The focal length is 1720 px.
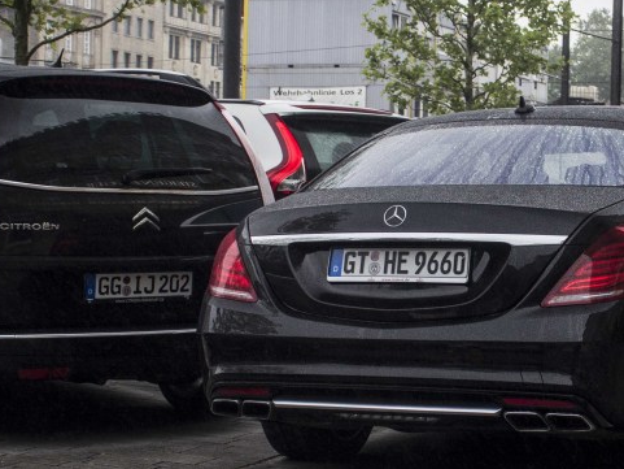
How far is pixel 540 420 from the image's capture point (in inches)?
230

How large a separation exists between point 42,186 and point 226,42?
12.8m

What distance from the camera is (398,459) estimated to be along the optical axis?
725 cm

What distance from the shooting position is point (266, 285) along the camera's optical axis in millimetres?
6362

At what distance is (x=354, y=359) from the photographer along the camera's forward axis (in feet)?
19.9

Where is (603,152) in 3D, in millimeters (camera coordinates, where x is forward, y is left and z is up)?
(6652, -1136, 320)

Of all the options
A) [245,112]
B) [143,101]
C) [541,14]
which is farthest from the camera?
[541,14]

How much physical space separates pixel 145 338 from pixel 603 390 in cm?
273

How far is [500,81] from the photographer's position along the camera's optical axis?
1258 inches

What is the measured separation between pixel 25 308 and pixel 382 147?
5.60ft

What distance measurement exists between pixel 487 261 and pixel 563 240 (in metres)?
0.27

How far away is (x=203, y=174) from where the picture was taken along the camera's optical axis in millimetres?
8300

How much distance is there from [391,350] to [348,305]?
25cm

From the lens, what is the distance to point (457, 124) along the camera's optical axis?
724 cm

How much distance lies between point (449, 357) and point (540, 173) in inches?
40.5

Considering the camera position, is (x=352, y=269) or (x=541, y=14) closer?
(x=352, y=269)

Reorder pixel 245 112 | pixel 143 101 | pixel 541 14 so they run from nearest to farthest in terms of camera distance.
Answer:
pixel 143 101
pixel 245 112
pixel 541 14

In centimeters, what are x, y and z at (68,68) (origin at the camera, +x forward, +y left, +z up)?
(832, 115, 78)

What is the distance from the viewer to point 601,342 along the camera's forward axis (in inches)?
227

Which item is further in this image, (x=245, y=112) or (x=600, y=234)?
(x=245, y=112)

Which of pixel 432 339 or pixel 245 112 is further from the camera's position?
pixel 245 112

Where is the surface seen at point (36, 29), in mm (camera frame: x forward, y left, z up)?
(17896, 2774, 2080)

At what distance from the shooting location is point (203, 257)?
26.7 ft
